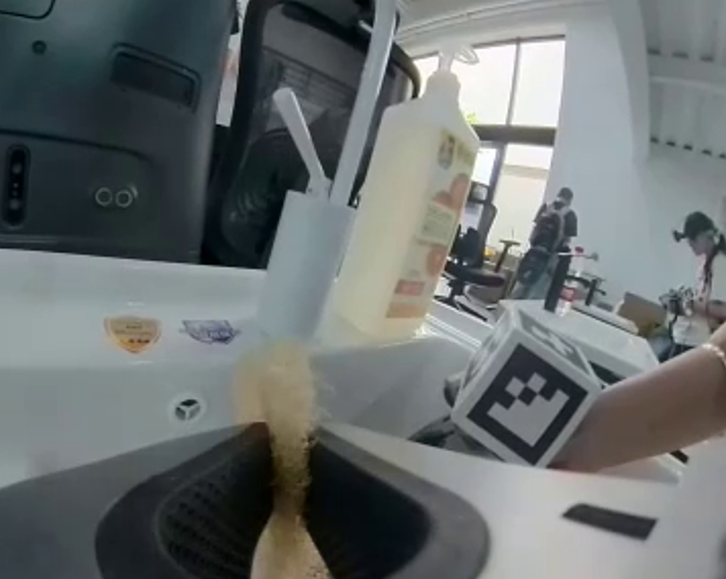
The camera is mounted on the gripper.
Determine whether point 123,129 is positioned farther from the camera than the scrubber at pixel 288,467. Yes
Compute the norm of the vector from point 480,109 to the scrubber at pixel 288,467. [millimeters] 6106
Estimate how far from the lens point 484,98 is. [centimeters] 481.3
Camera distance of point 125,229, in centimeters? 30.3
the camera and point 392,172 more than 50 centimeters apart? No
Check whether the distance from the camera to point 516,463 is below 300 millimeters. Yes
